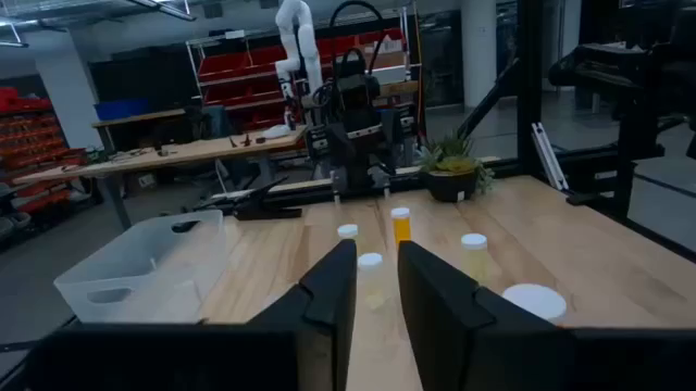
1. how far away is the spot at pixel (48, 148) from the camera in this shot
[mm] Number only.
3730
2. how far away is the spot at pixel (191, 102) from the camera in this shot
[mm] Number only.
3906
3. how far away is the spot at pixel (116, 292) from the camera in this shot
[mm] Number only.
395
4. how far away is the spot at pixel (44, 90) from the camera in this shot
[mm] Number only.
4190
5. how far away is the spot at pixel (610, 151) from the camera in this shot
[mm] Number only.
735
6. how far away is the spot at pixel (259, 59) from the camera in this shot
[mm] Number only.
3715
